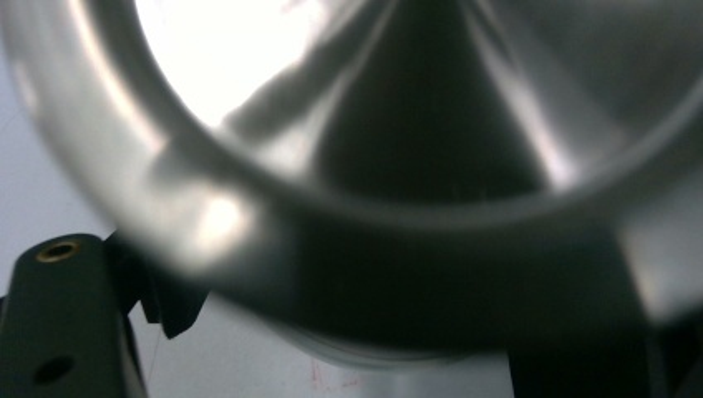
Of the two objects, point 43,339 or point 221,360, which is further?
point 221,360

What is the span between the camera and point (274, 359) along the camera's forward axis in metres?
0.204

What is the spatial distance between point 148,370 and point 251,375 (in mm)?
60

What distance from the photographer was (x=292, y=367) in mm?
202

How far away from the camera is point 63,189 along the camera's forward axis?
25.9cm

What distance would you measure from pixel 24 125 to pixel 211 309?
0.229m

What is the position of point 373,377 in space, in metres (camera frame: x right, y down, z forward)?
(0.012, 0.099, 0.199)

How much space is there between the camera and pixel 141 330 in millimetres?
213

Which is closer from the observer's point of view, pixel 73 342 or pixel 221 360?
pixel 73 342

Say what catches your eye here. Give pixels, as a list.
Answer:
- bowl (398, 141)

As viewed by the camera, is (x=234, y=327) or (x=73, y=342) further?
(x=234, y=327)

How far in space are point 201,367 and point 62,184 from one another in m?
0.175

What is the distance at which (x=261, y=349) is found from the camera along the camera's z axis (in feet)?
0.679

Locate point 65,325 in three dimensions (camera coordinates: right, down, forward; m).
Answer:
(-0.043, 0.019, 0.054)

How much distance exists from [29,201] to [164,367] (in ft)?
0.538

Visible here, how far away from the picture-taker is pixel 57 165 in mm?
269

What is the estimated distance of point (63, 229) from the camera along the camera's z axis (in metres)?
0.244

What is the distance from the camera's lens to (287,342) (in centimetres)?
20.9
